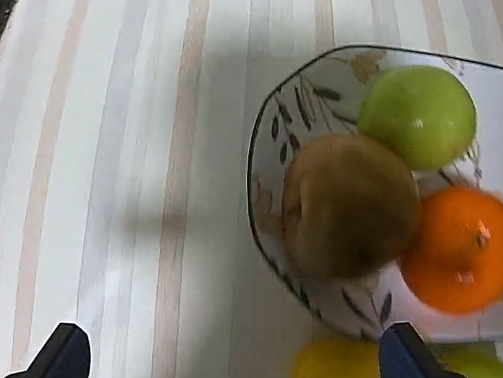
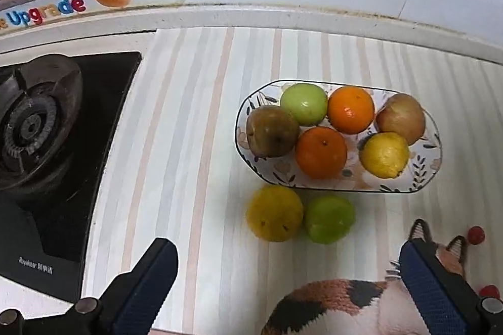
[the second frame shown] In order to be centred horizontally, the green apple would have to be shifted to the left.
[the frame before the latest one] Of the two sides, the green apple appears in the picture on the right.
